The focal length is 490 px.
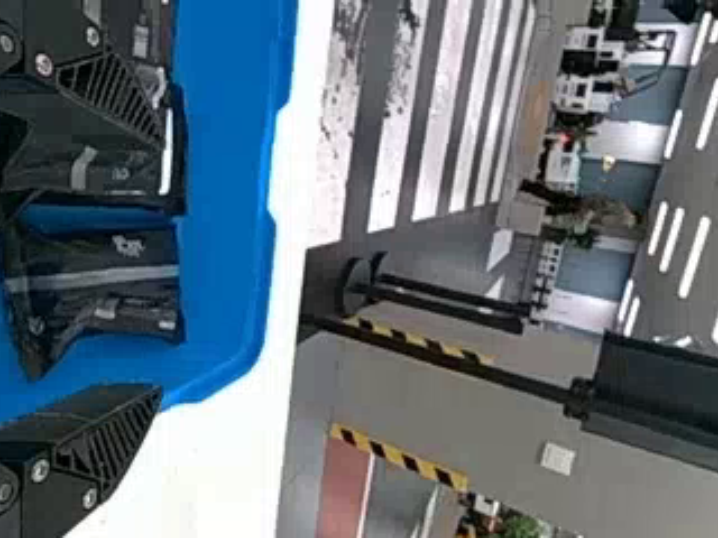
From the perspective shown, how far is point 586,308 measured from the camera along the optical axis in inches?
444.84

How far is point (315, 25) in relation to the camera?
0.47 metres

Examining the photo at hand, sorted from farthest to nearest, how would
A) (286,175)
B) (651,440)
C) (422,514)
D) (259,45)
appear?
(422,514) → (651,440) → (286,175) → (259,45)

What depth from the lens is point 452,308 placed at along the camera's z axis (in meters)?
2.41

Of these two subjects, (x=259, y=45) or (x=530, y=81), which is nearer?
(x=259, y=45)

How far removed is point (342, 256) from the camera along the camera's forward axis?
8.119 feet

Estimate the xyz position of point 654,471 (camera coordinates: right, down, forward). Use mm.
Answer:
(1256, 868, 2128)

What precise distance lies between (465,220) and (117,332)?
185.57 inches

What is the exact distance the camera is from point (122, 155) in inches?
10.19

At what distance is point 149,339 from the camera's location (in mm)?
347

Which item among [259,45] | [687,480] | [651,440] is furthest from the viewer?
[687,480]

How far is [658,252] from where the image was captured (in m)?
9.16

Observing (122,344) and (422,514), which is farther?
(422,514)

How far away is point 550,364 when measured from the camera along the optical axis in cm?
245.6

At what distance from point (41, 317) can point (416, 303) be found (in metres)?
2.27

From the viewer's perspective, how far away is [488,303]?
8.530 ft

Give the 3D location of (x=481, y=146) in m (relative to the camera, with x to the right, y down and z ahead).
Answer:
(1.177, -1.188, 4.765)

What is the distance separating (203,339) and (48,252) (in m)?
0.14

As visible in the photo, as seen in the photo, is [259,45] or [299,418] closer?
[259,45]

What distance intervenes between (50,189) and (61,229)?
0.090 feet

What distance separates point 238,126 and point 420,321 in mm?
2498

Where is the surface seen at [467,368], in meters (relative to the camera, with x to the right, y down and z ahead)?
(0.355, 0.329, 1.619)

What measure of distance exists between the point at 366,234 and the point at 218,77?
7.741 feet
